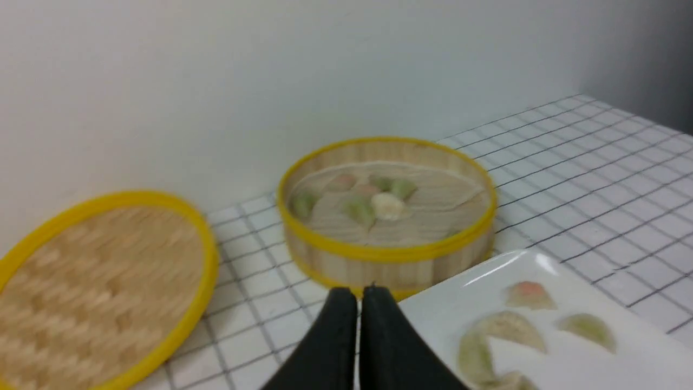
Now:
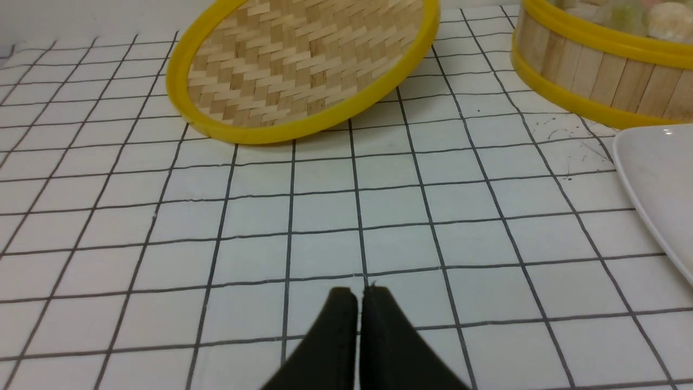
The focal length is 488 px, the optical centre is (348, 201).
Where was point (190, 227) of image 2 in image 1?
out of view
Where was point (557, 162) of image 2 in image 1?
hidden
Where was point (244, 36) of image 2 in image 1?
[39, 288]
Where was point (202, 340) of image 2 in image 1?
out of view
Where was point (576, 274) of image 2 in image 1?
out of view
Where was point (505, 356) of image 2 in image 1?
out of view
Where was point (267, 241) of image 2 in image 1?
out of view
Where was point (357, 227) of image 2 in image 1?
out of view
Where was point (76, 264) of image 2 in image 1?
out of view
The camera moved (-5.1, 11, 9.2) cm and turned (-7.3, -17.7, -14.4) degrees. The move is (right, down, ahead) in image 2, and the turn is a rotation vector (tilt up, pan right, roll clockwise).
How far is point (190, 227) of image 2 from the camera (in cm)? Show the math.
Same point in image 1: out of view, so can't triangulate
Estimated depth ~ 32.3 cm
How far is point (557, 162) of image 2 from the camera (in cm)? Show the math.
Same point in image 1: hidden, so can't triangulate
Estimated depth ~ 37.5 cm
